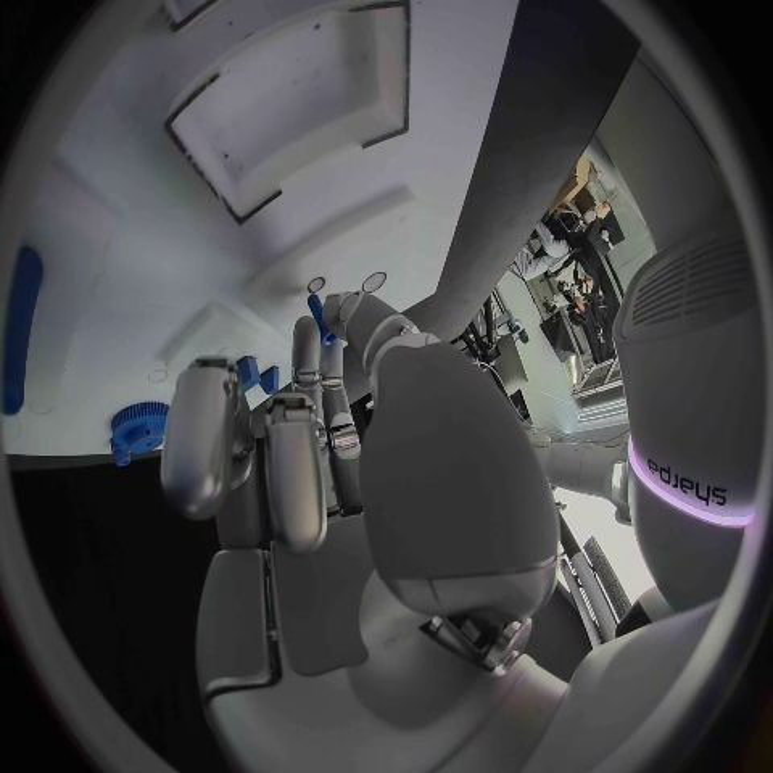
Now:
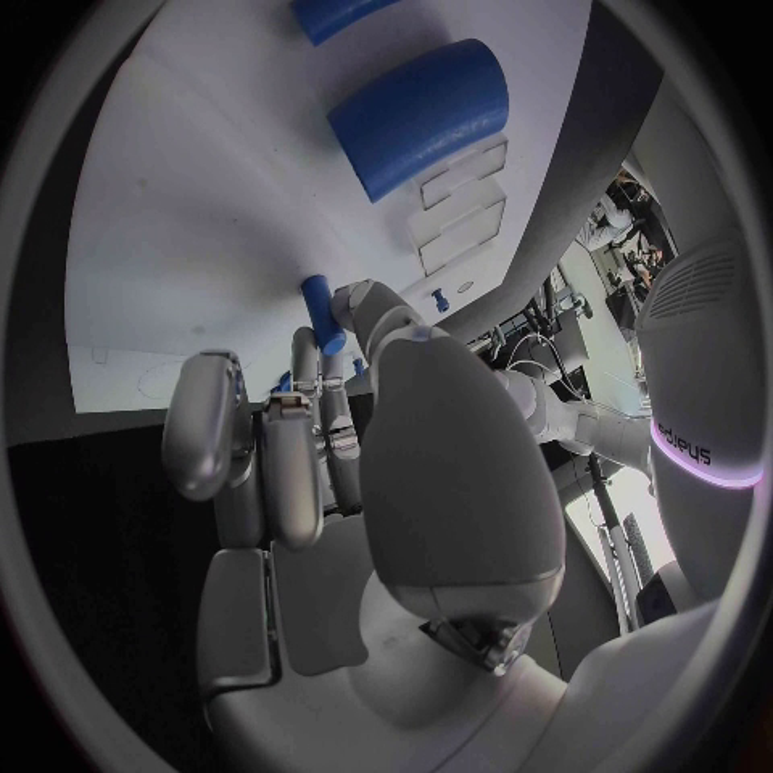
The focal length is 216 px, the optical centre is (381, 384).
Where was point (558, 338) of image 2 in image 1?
[497, 364]
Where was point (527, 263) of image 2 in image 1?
[468, 266]
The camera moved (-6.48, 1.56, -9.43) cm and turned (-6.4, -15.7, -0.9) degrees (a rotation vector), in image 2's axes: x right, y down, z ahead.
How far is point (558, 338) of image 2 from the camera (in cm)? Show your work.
Match in image 1: (497, 364)
Lens distortion: too large to triangulate
Depth: about 125.7 cm
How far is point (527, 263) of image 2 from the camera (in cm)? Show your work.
Match in image 1: (468, 266)
Lens distortion: too large to triangulate
Depth: about 29.7 cm
